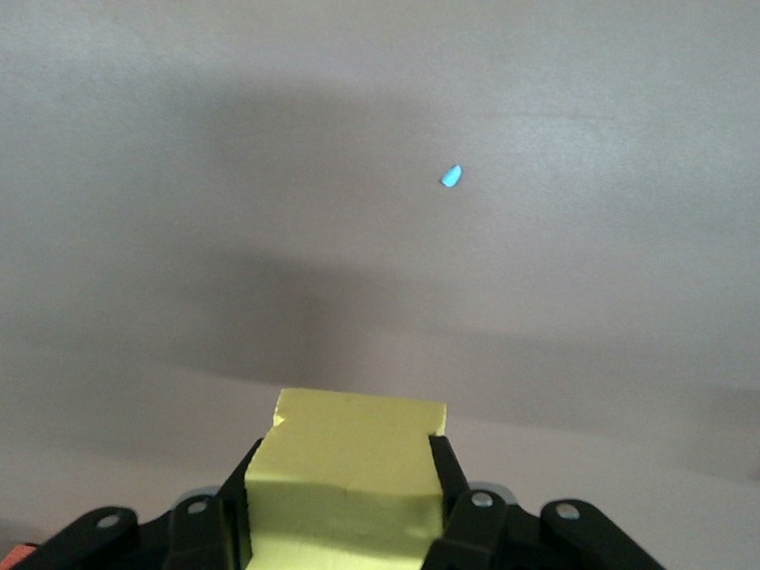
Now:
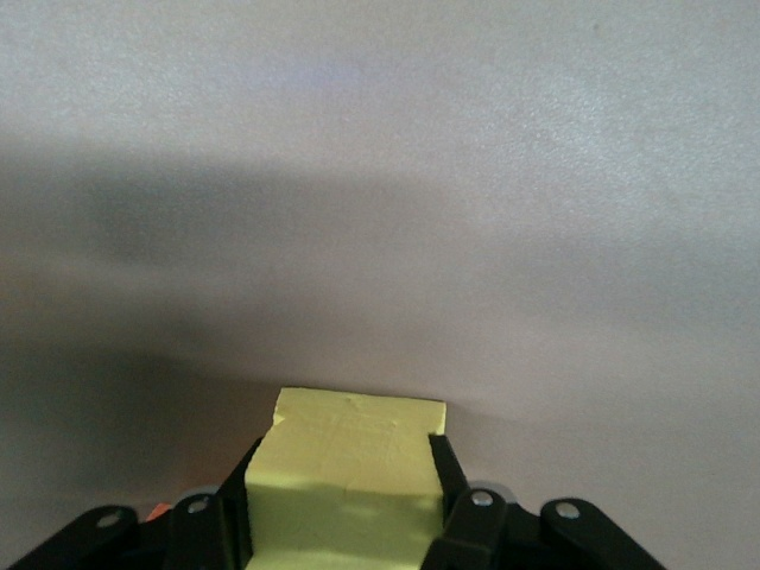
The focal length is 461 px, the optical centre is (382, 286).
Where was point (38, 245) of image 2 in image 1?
out of view
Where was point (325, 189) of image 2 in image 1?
[98, 417]
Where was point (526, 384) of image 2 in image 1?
hidden
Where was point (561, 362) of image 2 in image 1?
hidden
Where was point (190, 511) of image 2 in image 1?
on the gripper
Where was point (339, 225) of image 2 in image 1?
[107, 433]
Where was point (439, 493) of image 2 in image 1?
on the gripper
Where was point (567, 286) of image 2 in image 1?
[223, 464]
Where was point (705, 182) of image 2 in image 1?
hidden
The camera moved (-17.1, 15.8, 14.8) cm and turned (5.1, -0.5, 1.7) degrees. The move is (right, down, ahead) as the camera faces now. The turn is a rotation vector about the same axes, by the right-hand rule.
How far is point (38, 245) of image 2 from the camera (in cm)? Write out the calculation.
Match in image 1: out of view, so can't triangulate
Estimated depth ≈ 16.8 cm
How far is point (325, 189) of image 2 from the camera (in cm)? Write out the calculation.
Match in image 1: (98, 417)
Lens distortion: small
Corrected for the turn = (98, 417) rotated by (-5.1, 0.5, -1.7) degrees = (100, 470)
Disparity in y = 470 - 189 = 281 px
Pixels from centre = 470 - 286 = 184 px
Depth = (focal length · move down - pixels from centre · move ahead) / disparity = (461 · 15.8 - 184 · 14.8) / 281 = (7283.8 - 2723.2) / 281 = 4560.6 / 281 = 16.2 cm
